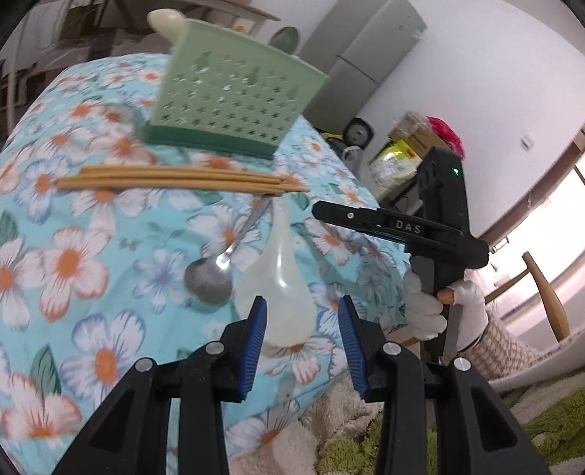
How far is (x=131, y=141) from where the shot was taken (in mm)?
188

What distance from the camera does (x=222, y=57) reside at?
0.593 feet

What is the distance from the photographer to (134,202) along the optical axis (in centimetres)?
16.3

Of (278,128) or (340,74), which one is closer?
(278,128)

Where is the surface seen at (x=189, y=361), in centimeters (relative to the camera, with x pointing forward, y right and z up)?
(6.8, -3.5, -4.1)

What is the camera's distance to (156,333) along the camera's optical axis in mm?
121

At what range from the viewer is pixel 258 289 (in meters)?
0.181

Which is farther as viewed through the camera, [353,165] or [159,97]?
[353,165]

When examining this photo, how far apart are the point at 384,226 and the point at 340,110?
2.256m

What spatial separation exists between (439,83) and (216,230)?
2346mm

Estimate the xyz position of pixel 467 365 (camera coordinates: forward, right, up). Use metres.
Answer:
(0.058, 0.061, -0.044)

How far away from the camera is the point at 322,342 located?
177 millimetres

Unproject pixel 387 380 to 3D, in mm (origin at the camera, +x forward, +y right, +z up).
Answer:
(64, 31, -47)

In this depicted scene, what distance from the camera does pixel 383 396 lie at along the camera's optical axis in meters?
0.062

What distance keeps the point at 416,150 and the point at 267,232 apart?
67.61 inches

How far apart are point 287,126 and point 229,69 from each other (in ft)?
0.390

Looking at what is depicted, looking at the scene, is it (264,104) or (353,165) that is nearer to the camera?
(264,104)

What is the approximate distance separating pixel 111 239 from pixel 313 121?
88.50 inches

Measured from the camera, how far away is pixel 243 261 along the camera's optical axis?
0.191m

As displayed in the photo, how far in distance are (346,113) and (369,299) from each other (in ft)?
7.605

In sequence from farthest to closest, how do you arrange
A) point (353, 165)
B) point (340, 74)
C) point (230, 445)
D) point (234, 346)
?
point (340, 74) → point (353, 165) → point (230, 445) → point (234, 346)

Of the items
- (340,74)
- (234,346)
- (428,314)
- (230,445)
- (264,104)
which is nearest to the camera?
(234,346)

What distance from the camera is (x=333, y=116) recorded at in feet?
6.844
